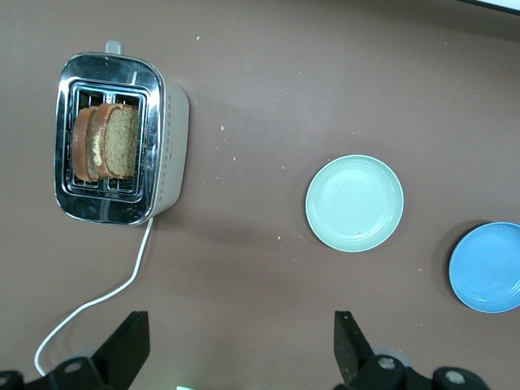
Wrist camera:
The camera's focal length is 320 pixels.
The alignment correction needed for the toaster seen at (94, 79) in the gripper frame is 22.7 cm to the left and 20.5 cm up.
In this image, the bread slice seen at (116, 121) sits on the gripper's left.
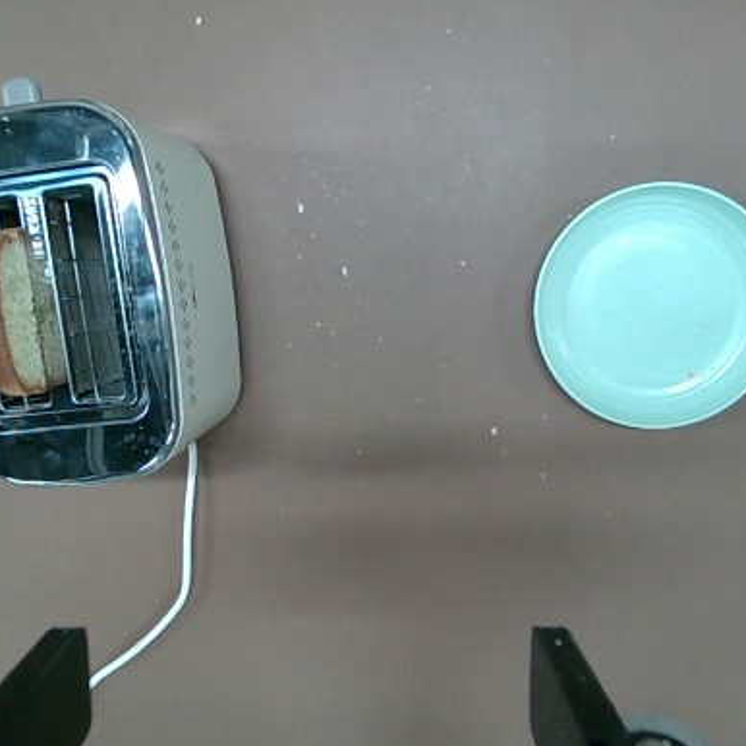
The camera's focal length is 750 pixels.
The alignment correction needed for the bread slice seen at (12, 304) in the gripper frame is 19.8 cm to the left and 7.1 cm up.
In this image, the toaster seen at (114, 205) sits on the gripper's left.
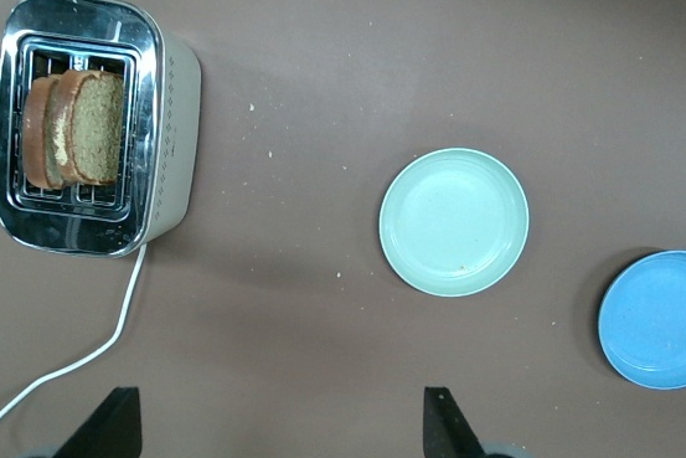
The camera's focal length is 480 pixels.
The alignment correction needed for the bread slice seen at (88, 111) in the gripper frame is 19.3 cm to the left and 13.2 cm up.
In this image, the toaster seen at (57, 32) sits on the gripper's left.
